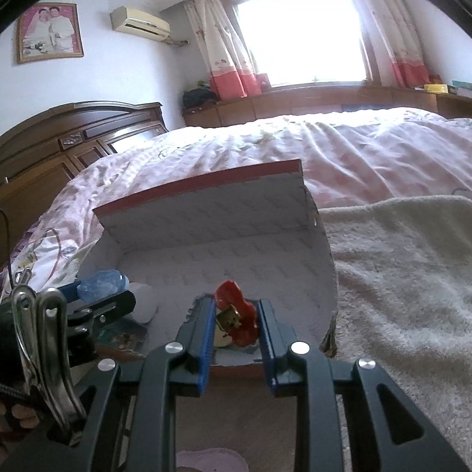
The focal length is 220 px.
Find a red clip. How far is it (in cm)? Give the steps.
Pixel: (237, 309)
Opposite edges: (219, 327), (251, 302)
Size in the image = sqrt((251 - 219)^2 + (327 - 302)^2) = 41 px
Actual size: about 2.2 cm
Distance = focal length * actual size / size in the image = 220 * 2.2 / 41 = 11.8 cm
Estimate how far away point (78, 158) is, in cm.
91.5
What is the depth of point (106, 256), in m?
0.284
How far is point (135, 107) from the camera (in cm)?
138.0
